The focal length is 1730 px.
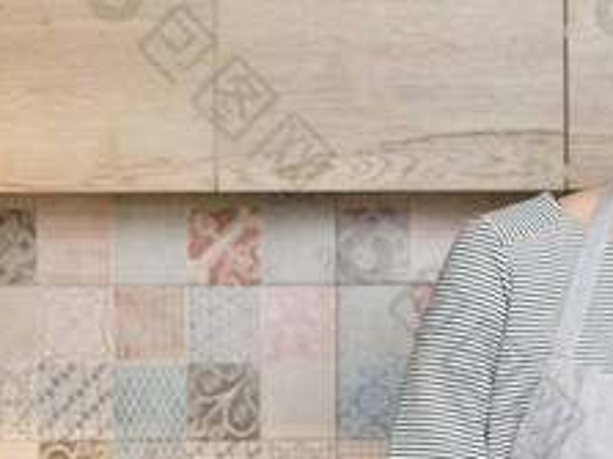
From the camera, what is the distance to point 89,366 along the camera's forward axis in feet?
9.81

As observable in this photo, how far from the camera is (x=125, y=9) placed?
265 cm

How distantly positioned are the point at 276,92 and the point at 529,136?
1.27 feet

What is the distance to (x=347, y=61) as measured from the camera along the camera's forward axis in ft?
8.60

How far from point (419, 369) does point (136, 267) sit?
4.63 feet

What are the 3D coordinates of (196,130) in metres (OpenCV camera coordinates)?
(-0.16, -0.15, 2.64)

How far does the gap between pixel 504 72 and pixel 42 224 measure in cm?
87

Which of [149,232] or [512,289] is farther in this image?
[149,232]

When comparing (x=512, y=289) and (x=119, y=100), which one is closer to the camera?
(x=512, y=289)

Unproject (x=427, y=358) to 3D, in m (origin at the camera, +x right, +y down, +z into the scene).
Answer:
(0.11, 0.12, 1.64)

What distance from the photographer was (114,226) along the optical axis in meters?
3.00

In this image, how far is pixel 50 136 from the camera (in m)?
2.66

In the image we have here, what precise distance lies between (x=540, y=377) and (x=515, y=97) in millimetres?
1018

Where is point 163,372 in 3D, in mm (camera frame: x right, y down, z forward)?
(-244, 245, 2980)

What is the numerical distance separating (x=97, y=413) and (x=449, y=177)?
79cm

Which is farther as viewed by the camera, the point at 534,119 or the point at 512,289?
the point at 534,119

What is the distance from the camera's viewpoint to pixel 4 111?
267cm

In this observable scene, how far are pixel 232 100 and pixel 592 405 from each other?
1119 mm

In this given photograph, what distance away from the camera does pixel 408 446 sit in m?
1.60

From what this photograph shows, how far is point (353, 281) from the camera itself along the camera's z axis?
295 centimetres

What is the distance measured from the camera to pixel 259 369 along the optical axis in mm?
2962
